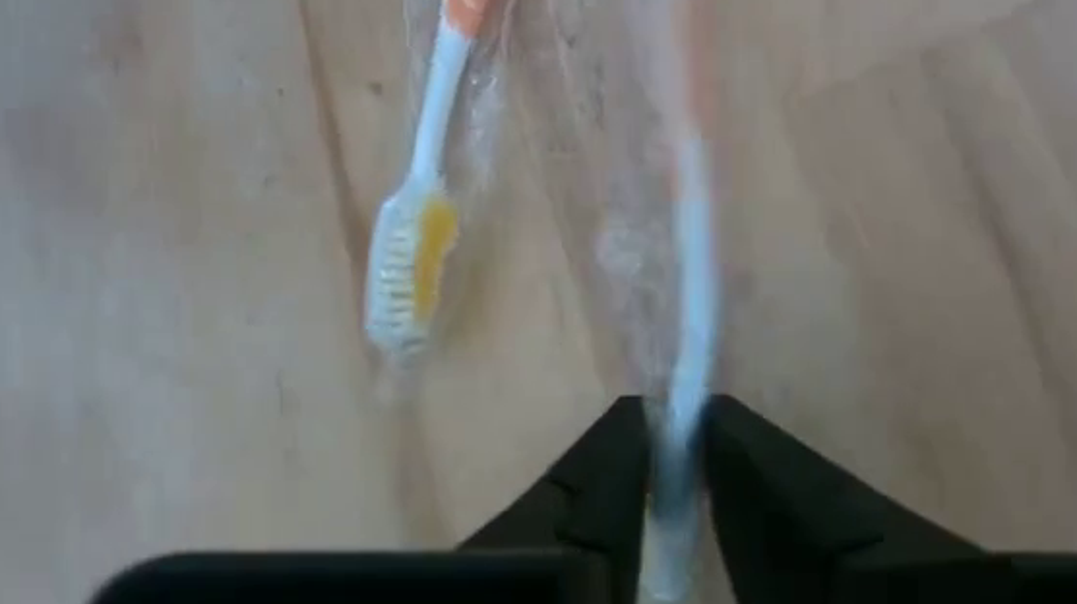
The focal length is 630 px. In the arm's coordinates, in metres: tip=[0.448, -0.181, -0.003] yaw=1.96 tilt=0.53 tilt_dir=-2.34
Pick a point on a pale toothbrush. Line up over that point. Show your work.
Pale toothbrush: at (676, 461)
Going straight down, the gripper lands at: (671, 417)
Error right in the image ≈ 0.002 m
Error up in the image ≈ -0.006 m
Image right, in the arm's axes = (cos(yaw), sin(yaw)) = (cos(1.96), sin(1.96)) = (-0.379, 0.925)
Image up, in the arm's axes = (-sin(yaw), cos(yaw)) = (-0.925, -0.379)
Move = error right · image right + error up · image up = 0.002 · (-0.379, 0.925) + (-0.006) · (-0.925, -0.379) = (0.005, 0.004) m
New position = tip + move = (0.448, -0.181) + (0.005, 0.004) = (0.453, -0.177) m
Distance to move = √(0.005² + 0.004²) = 0.006 m
Lined up before moving (within 0.02 m)? 0.006 < 0.02, so yes
